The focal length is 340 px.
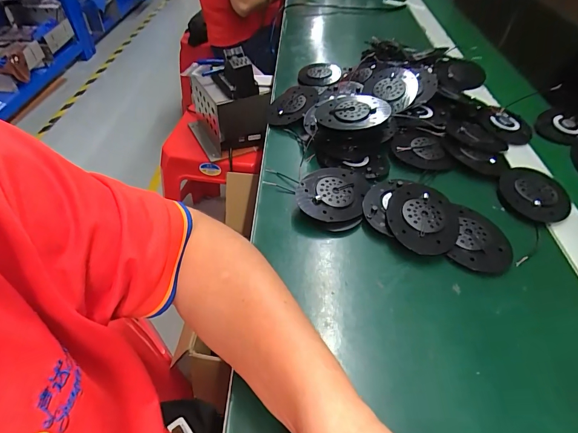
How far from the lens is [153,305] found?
0.821 feet

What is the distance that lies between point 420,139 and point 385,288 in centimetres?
21.9

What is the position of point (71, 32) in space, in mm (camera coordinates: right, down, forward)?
(-1235, -1044, 1858)

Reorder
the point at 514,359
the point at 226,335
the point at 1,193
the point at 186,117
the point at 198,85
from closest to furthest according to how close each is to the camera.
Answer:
the point at 1,193 → the point at 226,335 → the point at 514,359 → the point at 198,85 → the point at 186,117

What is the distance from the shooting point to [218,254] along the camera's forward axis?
25.7cm

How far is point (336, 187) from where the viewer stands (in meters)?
0.37

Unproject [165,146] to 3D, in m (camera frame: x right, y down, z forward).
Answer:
(-0.323, -0.184, 0.876)

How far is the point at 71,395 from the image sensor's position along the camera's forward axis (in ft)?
0.61

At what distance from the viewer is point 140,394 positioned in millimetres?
271

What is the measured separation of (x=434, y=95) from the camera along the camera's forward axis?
1.598 ft

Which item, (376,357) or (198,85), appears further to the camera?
(198,85)

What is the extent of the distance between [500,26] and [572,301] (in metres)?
1.03

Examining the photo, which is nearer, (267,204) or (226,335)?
(226,335)

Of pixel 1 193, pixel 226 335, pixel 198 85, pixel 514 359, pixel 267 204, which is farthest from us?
pixel 198 85

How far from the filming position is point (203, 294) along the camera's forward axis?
243mm

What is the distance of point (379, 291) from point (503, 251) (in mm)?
129

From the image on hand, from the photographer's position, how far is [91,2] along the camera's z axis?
2026mm

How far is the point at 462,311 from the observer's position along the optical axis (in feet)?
0.99

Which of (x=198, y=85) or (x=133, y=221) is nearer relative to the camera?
(x=133, y=221)

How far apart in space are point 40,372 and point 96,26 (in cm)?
253.4

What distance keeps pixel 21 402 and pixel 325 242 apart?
10.31 inches

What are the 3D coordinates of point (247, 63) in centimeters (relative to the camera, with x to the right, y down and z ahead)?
(-8.9, -32.6, 72.7)

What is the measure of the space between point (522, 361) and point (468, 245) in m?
0.11
